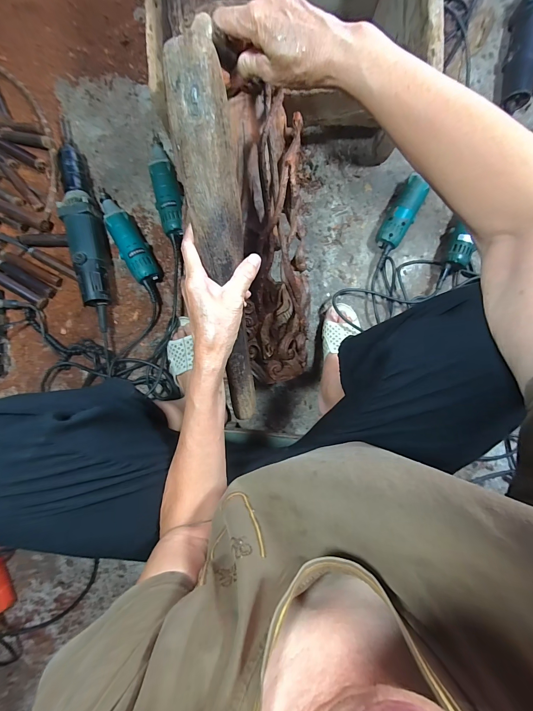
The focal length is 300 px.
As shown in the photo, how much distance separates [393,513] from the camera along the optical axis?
0.625 feet

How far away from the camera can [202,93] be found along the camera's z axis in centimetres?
25.1

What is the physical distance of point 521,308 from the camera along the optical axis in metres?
0.19

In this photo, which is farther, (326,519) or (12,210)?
(12,210)

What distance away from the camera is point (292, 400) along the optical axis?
67.0 cm

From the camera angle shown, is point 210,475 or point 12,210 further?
point 12,210

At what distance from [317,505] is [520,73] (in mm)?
930

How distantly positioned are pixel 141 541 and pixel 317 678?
25.3 centimetres

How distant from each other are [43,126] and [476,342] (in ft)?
2.89

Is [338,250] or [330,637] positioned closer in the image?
[330,637]

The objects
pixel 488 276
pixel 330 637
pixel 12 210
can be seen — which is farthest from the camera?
pixel 12 210

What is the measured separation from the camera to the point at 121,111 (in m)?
0.65

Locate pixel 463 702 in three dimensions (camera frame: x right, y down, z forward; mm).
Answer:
(87, 153, 134)

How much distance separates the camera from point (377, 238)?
0.63 metres

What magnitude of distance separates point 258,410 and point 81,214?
0.53 metres

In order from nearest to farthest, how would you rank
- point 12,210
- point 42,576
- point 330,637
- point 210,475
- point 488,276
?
point 330,637 < point 488,276 < point 210,475 < point 12,210 < point 42,576

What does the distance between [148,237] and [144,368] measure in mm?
289

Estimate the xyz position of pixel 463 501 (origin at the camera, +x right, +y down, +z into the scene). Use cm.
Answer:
(10.3, 7.6, 15.8)

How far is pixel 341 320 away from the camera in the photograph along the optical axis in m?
0.63

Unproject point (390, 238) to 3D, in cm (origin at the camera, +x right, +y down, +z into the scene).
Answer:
(25.3, -24.0, 61.0)

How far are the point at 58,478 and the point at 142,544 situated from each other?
0.15 meters

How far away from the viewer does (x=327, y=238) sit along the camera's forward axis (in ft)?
2.17

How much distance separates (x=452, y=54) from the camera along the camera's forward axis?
2.007ft
